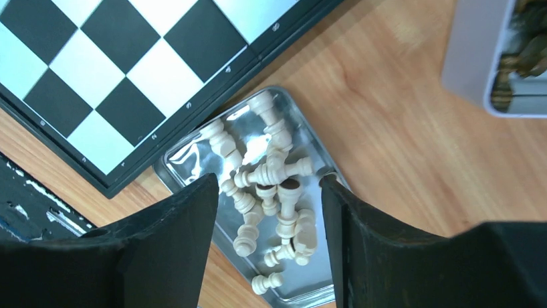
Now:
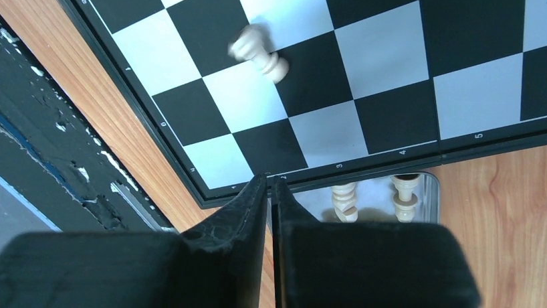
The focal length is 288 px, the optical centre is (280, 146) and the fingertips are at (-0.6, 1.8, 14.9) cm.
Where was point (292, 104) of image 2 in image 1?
[121, 61]
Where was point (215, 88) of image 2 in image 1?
[62, 71]
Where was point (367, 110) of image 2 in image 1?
[178, 41]
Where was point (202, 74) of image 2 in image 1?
[47, 63]
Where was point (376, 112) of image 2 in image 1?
[186, 40]
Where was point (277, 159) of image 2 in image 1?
[140, 119]
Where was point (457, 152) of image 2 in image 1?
[271, 50]
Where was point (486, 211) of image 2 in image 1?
[363, 113]
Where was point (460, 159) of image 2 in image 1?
[275, 55]
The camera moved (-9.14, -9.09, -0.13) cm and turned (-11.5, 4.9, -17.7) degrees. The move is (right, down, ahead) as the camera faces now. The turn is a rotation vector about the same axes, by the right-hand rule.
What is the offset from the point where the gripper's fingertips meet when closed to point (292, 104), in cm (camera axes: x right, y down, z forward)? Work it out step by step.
Match in image 1: (121, 61)
Lens distortion: small
Corrected for the turn = (121, 61) rotated by (11.5, -4.9, 17.7) degrees = (117, -71)
Shift in x = 117 - 292 = -175 px
Pixels from centre = 117 - 280 = -163 px
Depth = (focal length * move right - pixels from centre * move ahead) / shift = (288 * (-9.14) - (-163) * (-0.13)) / (-175) = (-2632.32 - 21.19) / (-175) = -2653.51 / (-175) = 15.2 cm
Right of the camera = (x - centre x) * depth / focal length = (292 - 280) * 15.2 / 288 = 0.6 cm
Down from the camera = (y - centre y) * depth / focal length = (104 - 146) * 15.2 / 288 = -2.2 cm
Offset = (right, down, depth) - fingertips = (0.6, -2.2, 15.2) - (-0.6, 1.8, 14.9) = (1.2, -4.0, 0.3) cm
Is that point where the fingertips would close? no
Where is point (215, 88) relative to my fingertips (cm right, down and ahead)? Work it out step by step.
Match in image 1: (62, 71)
Lens distortion: small
Corrected for the turn = (62, 71) rotated by (11.5, -4.9, 17.7) degrees = (44, -84)
Shift in y = -84 - 88 = -172 px
Pixels from centre = -84 - 146 = -230 px
Depth = (focal length * move down - pixels from centre * move ahead) / shift = (288 * (-9.09) - (-230) * (-0.13)) / (-172) = (-2617.92 - 29.9) / (-172) = -2647.82 / (-172) = 15.4 cm
Right of the camera = (x - centre x) * depth / focal length = (215 - 280) * 15.4 / 288 = -3.5 cm
Down from the camera = (y - centre y) * depth / focal length = (88 - 146) * 15.4 / 288 = -3.1 cm
Offset = (right, down, depth) - fingertips = (-3.5, -3.1, 15.4) - (-0.6, 1.8, 14.9) = (-2.9, -4.9, 0.5) cm
Is that point where the fingertips would close? no
